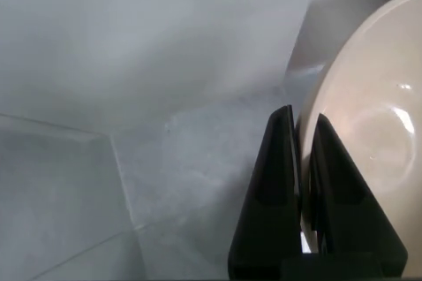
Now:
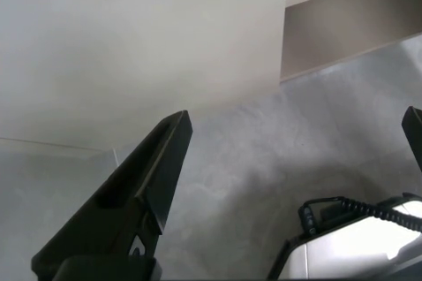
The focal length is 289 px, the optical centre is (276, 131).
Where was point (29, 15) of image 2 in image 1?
[79, 1]
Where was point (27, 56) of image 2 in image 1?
[64, 39]
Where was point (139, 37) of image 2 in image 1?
[170, 26]
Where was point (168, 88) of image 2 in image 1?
[181, 76]
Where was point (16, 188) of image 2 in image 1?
[23, 170]
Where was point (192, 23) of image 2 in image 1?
[221, 15]
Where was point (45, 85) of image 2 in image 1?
[70, 68]
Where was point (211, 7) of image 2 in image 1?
[242, 1]
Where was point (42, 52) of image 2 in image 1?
[78, 36]
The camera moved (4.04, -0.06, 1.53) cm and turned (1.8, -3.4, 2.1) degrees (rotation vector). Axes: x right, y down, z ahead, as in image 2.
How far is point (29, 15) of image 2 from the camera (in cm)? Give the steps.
Match in image 1: (79, 1)
Lens distortion: small
With the camera's turn undone = (79, 1) rotated by (-1.8, 3.4, -2.1) degrees = (101, 23)
Parallax in x = 101 − 29 = 72 px
Pixels from centre = 101 − 276 = -175 px
Depth = (focal length × move right − pixels from centre × move ahead) ÷ parallax = (289 × 4.04 − (-175) × 1.53) ÷ 72 = (1167.56 − (-267.75)) ÷ 72 = 1435.31 ÷ 72 = 19.9 cm
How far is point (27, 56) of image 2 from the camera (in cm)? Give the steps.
Match in image 1: (64, 39)
Lens distortion: small
With the camera's turn undone = (64, 39) rotated by (-1.8, 3.4, -2.1) degrees = (88, 59)
Parallax in x = 88 − 27 = 61 px
Pixels from centre = 88 − 276 = -188 px
Depth = (focal length × move right − pixels from centre × move ahead) ÷ parallax = (289 × 4.04 − (-188) × 1.53) ÷ 61 = (1167.56 − (-287.64)) ÷ 61 = 1455.2 ÷ 61 = 23.9 cm
